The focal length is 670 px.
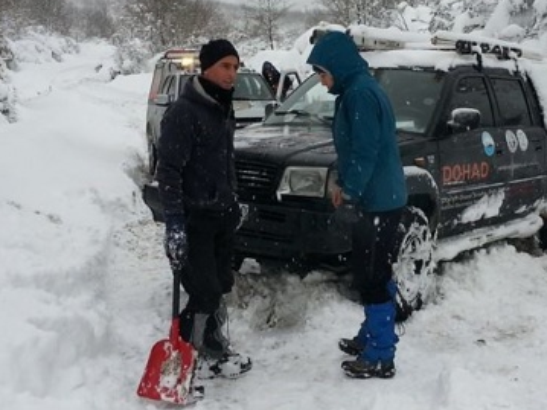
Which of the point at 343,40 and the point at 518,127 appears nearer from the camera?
the point at 343,40

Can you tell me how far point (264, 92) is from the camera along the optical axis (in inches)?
469

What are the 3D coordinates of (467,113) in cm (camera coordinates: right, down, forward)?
(149, -71, 505)

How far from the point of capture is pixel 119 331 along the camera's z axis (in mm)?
5101

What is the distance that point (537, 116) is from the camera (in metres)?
6.66

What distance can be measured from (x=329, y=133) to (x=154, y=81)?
7177 mm

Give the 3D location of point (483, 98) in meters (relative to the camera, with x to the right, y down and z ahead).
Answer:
(1.92, -0.98, 5.97)

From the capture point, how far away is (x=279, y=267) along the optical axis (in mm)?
5023

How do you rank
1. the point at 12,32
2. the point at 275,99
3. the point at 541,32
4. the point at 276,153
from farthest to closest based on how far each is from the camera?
1. the point at 12,32
2. the point at 275,99
3. the point at 541,32
4. the point at 276,153

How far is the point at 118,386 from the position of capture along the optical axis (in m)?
4.28

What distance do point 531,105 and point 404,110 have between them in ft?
6.21

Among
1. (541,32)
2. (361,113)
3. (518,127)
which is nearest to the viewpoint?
(361,113)

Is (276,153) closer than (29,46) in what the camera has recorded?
Yes

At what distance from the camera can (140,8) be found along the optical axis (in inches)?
1944

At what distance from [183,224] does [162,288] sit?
2147mm

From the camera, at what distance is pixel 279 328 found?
5.12 meters

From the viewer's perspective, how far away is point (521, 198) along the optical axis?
635cm

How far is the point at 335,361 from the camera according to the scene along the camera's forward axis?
4544 mm

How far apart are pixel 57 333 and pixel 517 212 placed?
13.9 ft

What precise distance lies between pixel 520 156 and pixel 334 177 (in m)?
2.51

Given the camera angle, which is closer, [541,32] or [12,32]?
[541,32]

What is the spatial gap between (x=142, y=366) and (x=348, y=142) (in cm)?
202

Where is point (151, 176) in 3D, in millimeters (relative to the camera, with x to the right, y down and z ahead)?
(-2016, -495, 11462)
